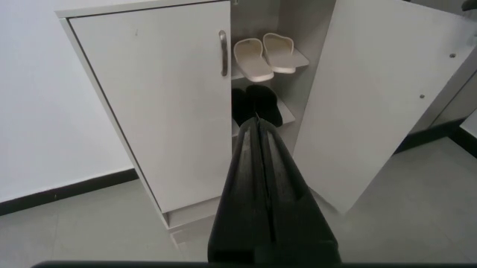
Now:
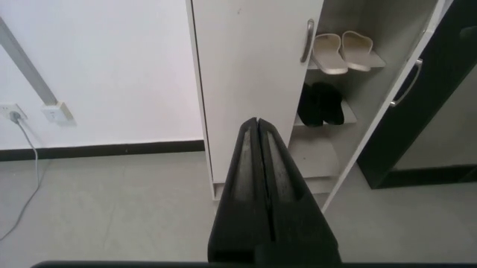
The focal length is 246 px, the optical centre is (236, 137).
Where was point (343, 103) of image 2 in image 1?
[279, 103]
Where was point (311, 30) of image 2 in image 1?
[224, 41]
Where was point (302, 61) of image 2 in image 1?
[223, 75]
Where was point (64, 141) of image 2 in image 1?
out of view
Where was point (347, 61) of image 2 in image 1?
[272, 65]
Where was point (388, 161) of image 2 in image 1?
hidden
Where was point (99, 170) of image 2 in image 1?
[23, 226]
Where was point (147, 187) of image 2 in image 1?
[87, 231]
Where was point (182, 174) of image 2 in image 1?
[128, 207]
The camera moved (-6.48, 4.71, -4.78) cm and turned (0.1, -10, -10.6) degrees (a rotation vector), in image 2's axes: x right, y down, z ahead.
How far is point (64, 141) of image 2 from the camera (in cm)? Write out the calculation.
Same point in image 1: out of view, so can't triangulate
Estimated depth ≈ 106.6 cm
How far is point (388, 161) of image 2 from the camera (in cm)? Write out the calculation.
Same point in image 1: hidden, so can't triangulate
Estimated depth ≈ 92.4 cm
